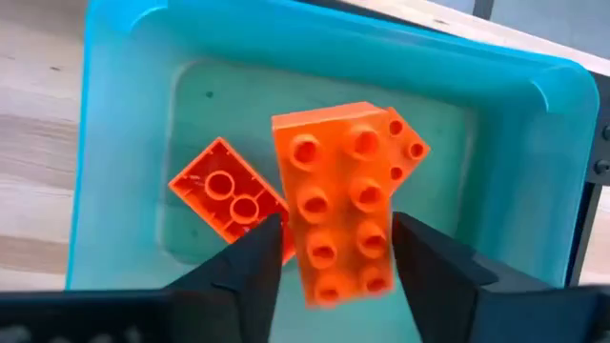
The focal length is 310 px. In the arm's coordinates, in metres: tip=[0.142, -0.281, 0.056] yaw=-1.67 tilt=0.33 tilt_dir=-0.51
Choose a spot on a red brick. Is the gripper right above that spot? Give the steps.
Red brick: at (336, 215)
Going straight down, the gripper lands at: (341, 224)
Error right in the picture ≈ -0.004 m
Error up in the picture ≈ 0.006 m
Picture right, in the arm's axes = (cos(yaw), sin(yaw)) = (cos(-1.67), sin(-1.67)) = (-0.099, -0.995)
Picture up, in the arm's axes = (-sin(yaw), cos(yaw)) = (0.995, -0.099)
Move = error right * picture right + error up * picture up = -0.004 * (-0.099, -0.995) + 0.006 * (0.995, -0.099) = (0.006, 0.003) m
New position = tip + move = (0.142, -0.281) + (0.006, 0.003) = (0.148, -0.278) m
Length of the move = sqrt(0.006^2 + 0.003^2) = 0.007 m
Lined up (within 0.02 m)? 0.007 < 0.02, so yes
